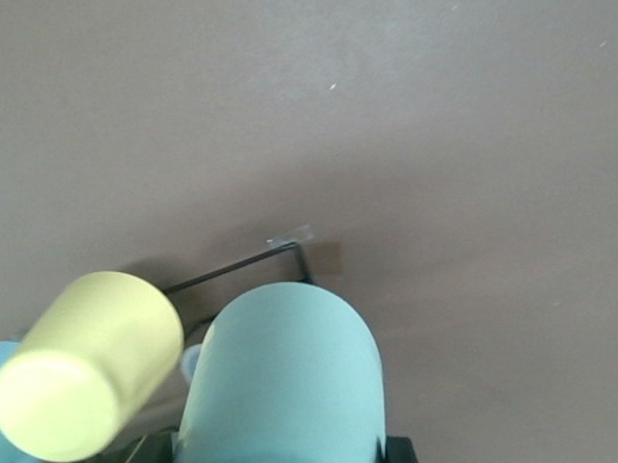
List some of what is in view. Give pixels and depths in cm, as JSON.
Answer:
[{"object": "mint cup", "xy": [275, 452], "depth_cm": 13.1}]

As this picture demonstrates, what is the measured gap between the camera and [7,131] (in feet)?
1.22

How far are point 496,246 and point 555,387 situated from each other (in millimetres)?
123

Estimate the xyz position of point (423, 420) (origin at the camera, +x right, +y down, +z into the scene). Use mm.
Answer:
(89, 146, 409)

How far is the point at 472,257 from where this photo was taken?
1.250 ft

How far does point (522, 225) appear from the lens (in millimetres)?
375

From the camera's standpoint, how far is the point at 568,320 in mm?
389

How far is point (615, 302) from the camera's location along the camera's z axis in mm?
385

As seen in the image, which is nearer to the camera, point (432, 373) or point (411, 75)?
point (411, 75)

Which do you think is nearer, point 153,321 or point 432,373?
point 153,321

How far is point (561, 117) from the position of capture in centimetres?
35.9

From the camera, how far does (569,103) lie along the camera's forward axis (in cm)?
35.7

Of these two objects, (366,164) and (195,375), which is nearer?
(195,375)

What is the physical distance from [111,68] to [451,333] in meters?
0.30

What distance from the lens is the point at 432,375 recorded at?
40.1 cm

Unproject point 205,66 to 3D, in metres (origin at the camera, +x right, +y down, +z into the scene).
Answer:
(-0.067, -0.107, 0.360)

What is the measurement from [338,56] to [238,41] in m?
0.07

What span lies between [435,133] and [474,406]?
0.21m
